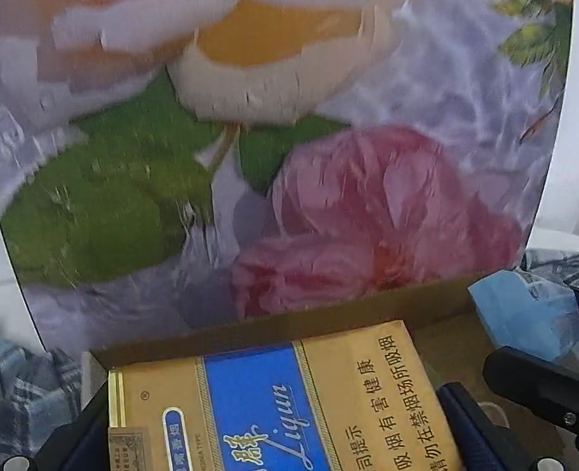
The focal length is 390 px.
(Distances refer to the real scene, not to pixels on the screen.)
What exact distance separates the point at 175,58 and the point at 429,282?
0.516 ft

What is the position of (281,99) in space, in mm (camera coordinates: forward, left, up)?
(149, 3, 54)

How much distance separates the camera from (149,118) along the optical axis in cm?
14.0

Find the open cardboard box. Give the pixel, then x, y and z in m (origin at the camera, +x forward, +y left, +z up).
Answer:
(442,304), at (0.206, -0.087, -0.038)

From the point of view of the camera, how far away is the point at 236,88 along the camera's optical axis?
0.470 feet

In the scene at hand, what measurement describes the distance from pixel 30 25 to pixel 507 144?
229 mm

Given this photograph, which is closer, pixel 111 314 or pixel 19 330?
pixel 111 314

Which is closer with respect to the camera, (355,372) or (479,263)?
(355,372)

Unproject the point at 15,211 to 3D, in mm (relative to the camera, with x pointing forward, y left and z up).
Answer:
(140, 120, 14)

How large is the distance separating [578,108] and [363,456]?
13.63 inches

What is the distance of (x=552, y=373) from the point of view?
0.10 metres

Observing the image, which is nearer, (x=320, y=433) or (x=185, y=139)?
(x=320, y=433)

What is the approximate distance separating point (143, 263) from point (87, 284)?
1.21 inches

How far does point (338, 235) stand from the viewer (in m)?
0.18

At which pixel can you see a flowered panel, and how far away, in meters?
[271,70], 0.143 meters

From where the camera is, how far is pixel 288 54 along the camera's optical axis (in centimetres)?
14.1

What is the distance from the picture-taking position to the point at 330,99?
153mm

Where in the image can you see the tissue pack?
[524,317]

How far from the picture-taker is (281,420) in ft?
0.28

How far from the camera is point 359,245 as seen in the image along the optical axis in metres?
0.19
